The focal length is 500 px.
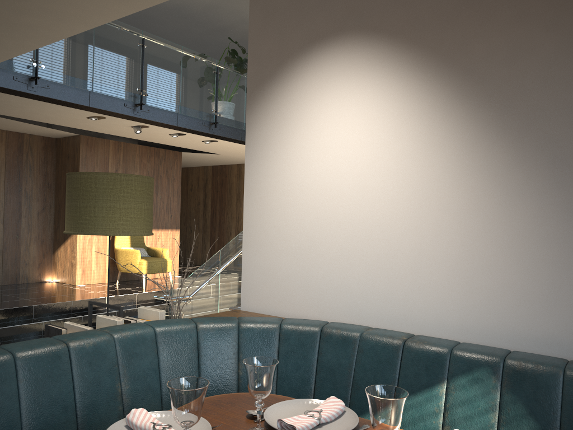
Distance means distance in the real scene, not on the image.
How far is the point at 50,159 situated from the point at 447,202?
8.98 metres

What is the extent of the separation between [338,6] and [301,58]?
27cm

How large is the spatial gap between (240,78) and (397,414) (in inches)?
326

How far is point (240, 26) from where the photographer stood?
1157 cm

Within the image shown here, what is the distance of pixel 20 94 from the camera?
5953mm

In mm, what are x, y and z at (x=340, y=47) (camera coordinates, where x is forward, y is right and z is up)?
(2181, 237, 767)

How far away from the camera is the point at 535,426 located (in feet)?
4.86

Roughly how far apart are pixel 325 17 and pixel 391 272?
1.17 meters

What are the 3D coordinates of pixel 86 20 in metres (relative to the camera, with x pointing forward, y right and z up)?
(3.70, -1.49, 1.50)

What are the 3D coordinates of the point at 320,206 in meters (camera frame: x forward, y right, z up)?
(2.23, 0.15, 0.07)

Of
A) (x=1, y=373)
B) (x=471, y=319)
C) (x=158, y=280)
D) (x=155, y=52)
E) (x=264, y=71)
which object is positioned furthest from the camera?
(x=158, y=280)

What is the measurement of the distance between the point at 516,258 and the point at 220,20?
10.9 metres

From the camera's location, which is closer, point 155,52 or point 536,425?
point 536,425

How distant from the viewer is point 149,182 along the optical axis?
2503 mm

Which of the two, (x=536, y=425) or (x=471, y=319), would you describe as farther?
(x=471, y=319)

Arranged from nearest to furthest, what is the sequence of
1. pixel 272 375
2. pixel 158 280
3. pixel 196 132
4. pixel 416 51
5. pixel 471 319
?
pixel 272 375 < pixel 471 319 < pixel 416 51 < pixel 196 132 < pixel 158 280

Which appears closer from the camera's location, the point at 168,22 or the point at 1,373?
the point at 1,373

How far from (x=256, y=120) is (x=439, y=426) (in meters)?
1.58

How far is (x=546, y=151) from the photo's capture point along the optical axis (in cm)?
169

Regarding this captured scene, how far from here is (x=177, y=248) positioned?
35.1 ft

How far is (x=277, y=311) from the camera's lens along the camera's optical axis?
93.0 inches

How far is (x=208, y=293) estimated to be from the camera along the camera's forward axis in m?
6.05

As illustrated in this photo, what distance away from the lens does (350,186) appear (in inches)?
84.2
